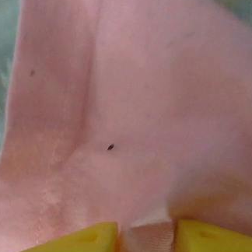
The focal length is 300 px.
Operator: What planar nudge makes the fingers point straight at the pink cloth at pixel (130, 127)? Reply in plain English.
Robot: 1 cm left and 3 cm up, then it's aligned.
